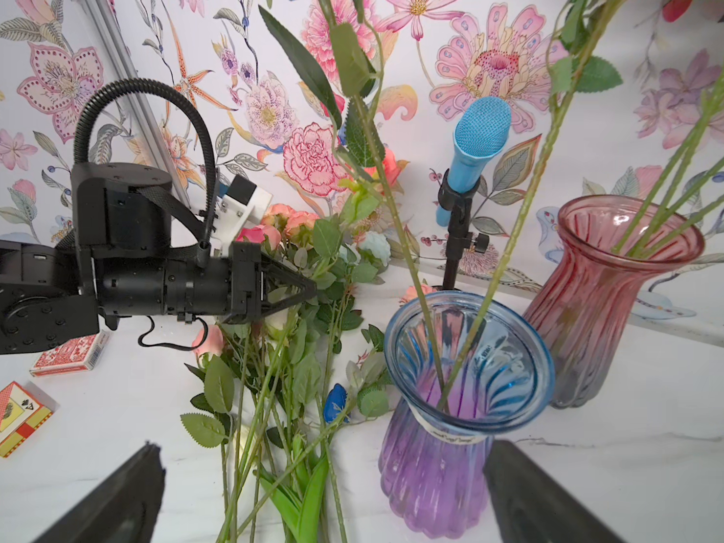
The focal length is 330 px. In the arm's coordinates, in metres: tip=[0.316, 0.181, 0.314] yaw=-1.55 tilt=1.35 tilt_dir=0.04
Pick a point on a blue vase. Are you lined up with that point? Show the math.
Blue vase: pixel (474, 356)
Where the gripper would land if lowered straight down: below the image
Offset right in the image ≈ 0.101 m
Offset up in the image ≈ 0.117 m
Image right, in the arm's axes = (cos(yaw), sin(yaw)) = (cos(-1.55), sin(-1.55)) = (0.021, -1.000)
Image up, in the arm's axes = (-sin(yaw), cos(yaw)) = (1.000, 0.021)
Move = offset right × image right + offset up × image up = 0.101 × (0.021, -1.000) + 0.117 × (1.000, 0.021) = (0.119, -0.099) m
Goal = tip + move = (0.316, 0.181) + (0.119, -0.099) = (0.435, 0.082) m
Length of the move = √(0.119² + (-0.099)²) = 0.155 m
Lined up (within 0.02 m)? 0.155 ≥ 0.02, so no
